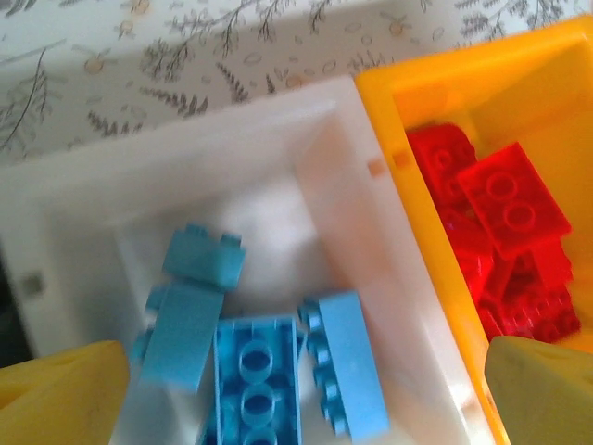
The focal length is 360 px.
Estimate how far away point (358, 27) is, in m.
0.22
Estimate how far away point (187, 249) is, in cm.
15.0
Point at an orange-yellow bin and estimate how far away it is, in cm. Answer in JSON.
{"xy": [522, 88], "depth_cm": 18.4}
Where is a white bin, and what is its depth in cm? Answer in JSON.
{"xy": [284, 171], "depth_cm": 19.2}
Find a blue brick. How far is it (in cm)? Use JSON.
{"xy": [256, 382], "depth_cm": 13.6}
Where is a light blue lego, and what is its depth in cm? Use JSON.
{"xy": [345, 373], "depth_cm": 15.9}
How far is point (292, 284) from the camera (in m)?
0.19
